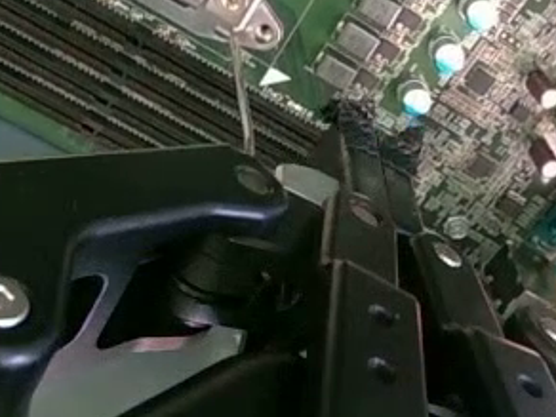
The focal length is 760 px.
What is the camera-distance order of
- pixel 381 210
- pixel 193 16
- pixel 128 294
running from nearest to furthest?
pixel 128 294
pixel 381 210
pixel 193 16

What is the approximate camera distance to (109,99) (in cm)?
21.7

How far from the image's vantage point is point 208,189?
0.105 m

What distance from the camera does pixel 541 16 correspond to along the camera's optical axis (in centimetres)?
20.0

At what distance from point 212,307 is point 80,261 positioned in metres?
0.026

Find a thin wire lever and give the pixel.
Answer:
[242,92]

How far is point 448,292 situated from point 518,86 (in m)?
0.117

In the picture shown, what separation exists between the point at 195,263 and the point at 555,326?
0.057m

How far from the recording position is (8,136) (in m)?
0.221

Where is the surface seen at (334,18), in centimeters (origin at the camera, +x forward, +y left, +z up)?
(20.4, -1.5, 5.1)

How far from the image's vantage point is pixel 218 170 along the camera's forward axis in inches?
4.35

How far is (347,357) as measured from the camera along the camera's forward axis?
0.264 feet

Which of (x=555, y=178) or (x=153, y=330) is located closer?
(x=153, y=330)

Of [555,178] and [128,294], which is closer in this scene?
[128,294]

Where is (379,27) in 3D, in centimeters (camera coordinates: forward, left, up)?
(20.2, -2.7, 4.8)

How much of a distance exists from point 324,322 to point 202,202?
0.025 metres

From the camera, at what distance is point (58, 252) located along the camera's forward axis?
0.082 m

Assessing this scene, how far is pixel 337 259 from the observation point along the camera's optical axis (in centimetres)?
10.3
